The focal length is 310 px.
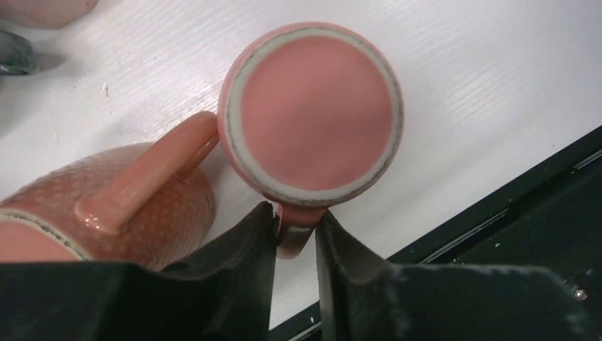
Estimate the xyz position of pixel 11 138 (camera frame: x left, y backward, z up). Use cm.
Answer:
(18.2, -18.8, 2.2)

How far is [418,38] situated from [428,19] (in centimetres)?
1.3

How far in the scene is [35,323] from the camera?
30 millimetres

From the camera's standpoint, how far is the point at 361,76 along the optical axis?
9.6 cm

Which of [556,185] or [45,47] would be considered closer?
[45,47]

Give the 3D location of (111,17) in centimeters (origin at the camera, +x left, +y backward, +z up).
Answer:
(11.5, -18.1, 9.3)

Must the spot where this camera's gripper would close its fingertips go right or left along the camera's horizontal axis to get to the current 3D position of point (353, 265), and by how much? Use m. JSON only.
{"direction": "right", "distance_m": 0.017}

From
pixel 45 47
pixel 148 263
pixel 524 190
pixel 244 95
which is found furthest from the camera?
pixel 524 190

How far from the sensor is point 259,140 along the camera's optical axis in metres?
0.10

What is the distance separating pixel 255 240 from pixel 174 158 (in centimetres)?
5.5

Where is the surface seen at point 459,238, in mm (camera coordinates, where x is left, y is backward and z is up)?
(-111, -220, -46)

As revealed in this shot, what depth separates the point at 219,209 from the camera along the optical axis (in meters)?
0.20

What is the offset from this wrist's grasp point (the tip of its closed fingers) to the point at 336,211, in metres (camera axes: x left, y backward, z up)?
(-0.026, -0.060, -0.009)

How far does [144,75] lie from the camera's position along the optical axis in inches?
7.39

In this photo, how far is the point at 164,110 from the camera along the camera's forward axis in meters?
0.19

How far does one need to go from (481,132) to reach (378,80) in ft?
0.48

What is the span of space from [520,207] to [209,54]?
0.776ft

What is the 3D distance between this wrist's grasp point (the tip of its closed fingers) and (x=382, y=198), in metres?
0.08

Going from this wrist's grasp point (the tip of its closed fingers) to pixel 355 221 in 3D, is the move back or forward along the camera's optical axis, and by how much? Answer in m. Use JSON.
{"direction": "forward", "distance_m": 0.063}

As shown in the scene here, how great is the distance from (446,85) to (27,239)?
0.22 metres

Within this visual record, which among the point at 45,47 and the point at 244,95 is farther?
the point at 45,47

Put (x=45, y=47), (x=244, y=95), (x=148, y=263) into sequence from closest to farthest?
(x=244, y=95) → (x=148, y=263) → (x=45, y=47)

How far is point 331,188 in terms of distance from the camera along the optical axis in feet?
0.33

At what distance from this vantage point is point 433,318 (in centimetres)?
3.0

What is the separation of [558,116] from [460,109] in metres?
0.07

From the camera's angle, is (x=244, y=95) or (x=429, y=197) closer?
(x=244, y=95)

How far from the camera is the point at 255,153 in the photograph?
0.10 meters
